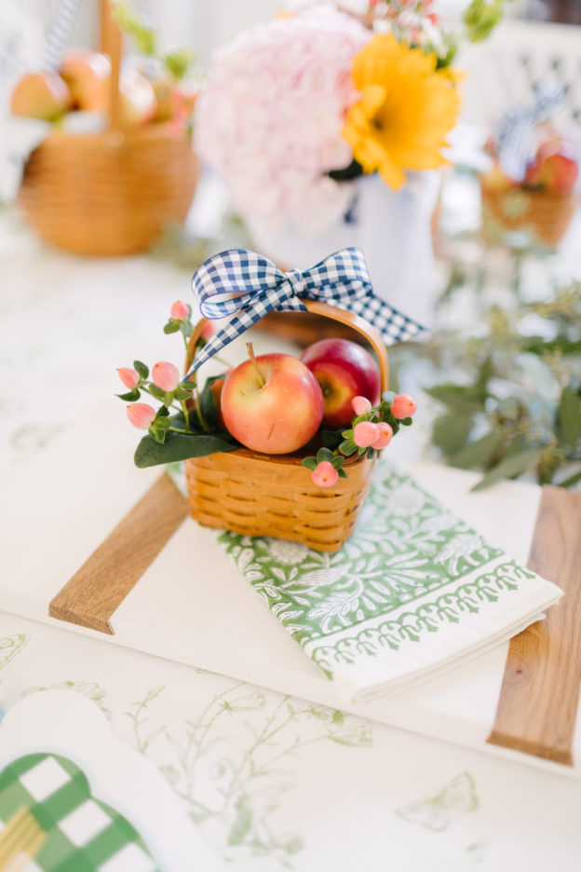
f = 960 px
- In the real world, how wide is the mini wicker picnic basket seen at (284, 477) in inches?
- 6.1 inches
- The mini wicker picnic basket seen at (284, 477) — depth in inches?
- 24.3 inches
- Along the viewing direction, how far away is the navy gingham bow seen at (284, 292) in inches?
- 24.5 inches
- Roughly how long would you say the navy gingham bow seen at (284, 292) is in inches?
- 5.9 inches
